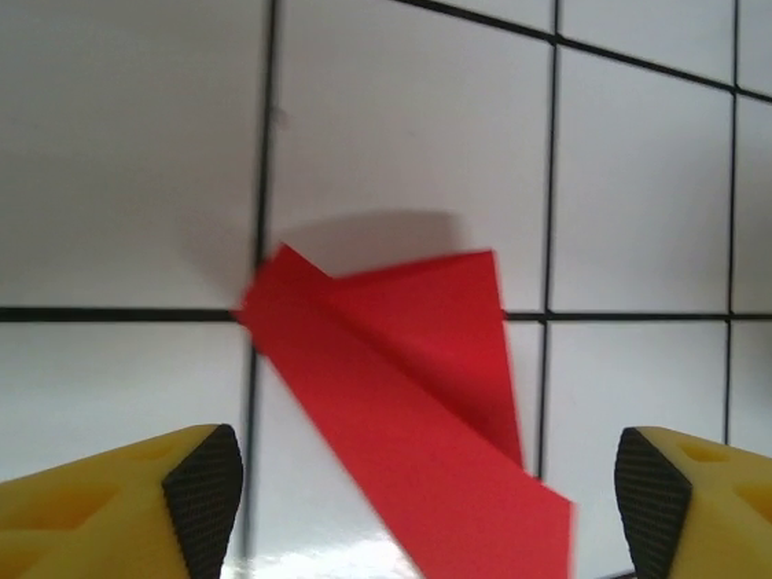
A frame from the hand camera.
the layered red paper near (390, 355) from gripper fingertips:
3 in
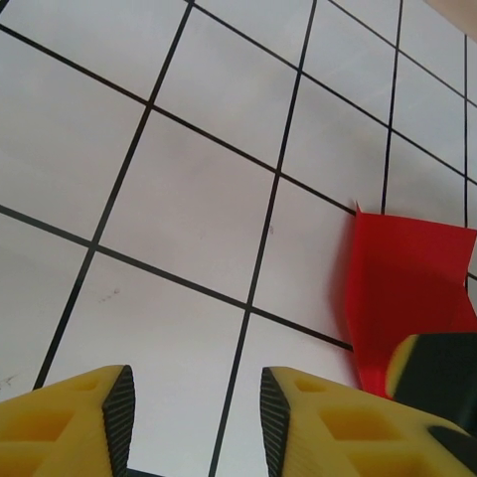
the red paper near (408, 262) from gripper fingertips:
10 in
